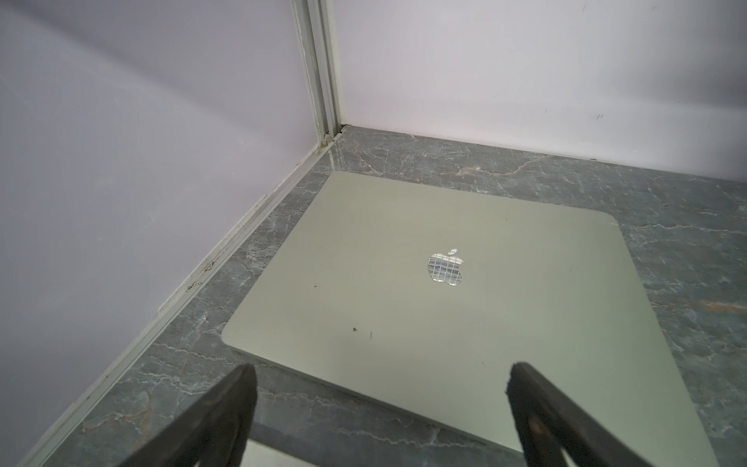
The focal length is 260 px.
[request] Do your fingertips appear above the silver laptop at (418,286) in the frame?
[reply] No.
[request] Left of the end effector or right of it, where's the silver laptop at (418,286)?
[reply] Confirmed: right.
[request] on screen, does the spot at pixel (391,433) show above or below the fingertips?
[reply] In the photo, the spot at pixel (391,433) is below the fingertips.
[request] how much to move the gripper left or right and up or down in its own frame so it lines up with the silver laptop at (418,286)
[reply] Move 3.7 cm to the right and 4.9 cm down.
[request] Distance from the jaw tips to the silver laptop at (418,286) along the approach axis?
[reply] Looks like 11.2 cm.
